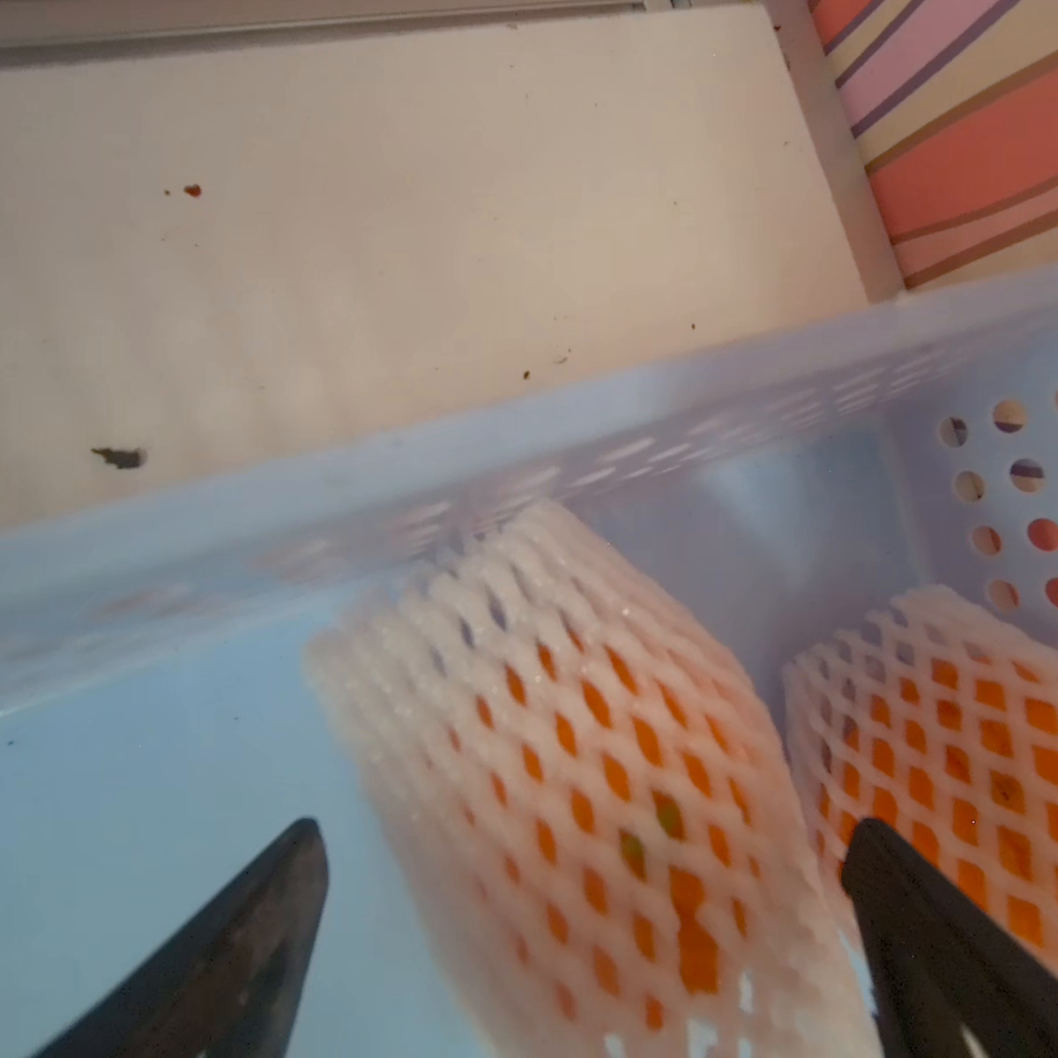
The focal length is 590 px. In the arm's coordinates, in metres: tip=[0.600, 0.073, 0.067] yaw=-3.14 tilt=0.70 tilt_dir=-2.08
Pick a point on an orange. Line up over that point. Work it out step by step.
Orange: pixel (693, 915)
Where the gripper would land: (586, 854)
Gap right in the picture ~ 0.009 m
Gap up in the picture ~ -0.002 m
Picture right, in the arm's axes = (cos(yaw), sin(yaw)) = (cos(-3.14), sin(-3.14)) = (-1.000, -0.002)
Picture up, in the arm's axes = (-sin(yaw), cos(yaw)) = (0.002, -1.000)
Move = gap right * picture right + gap up * picture up = 0.009 * (-1.000, -0.002) + (-0.002) * (0.002, -1.000) = (-0.009, 0.002) m
Target = tip + move = (0.600, 0.073) + (-0.009, 0.002) = (0.591, 0.075) m
Distance to move = sqrt((-0.009)**2 + 0.002**2) = 0.009 m
Lined up to begin with (within 0.02 m)? 0.009 < 0.02, so yes
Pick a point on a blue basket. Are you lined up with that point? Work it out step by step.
Blue basket: pixel (102, 587)
Where the gripper would land: (586, 854)
Gap right in the picture ~ -0.057 m
Gap up in the picture ~ 0.039 m
Picture right, in the arm's axes = (cos(yaw), sin(yaw)) = (cos(-3.14), sin(-3.14)) = (-1.000, -0.002)
Picture up, in the arm's axes = (-sin(yaw), cos(yaw)) = (0.002, -1.000)
Move = gap right * picture right + gap up * picture up = -0.057 * (-1.000, -0.002) + 0.039 * (0.002, -1.000) = (0.057, -0.039) m
Target = tip + move = (0.600, 0.073) + (0.057, -0.039) = (0.657, 0.034) m
Distance to move = sqrt(0.057**2 + (-0.039)**2) = 0.069 m
Lined up (within 0.02 m)? 0.069 >= 0.02, so no
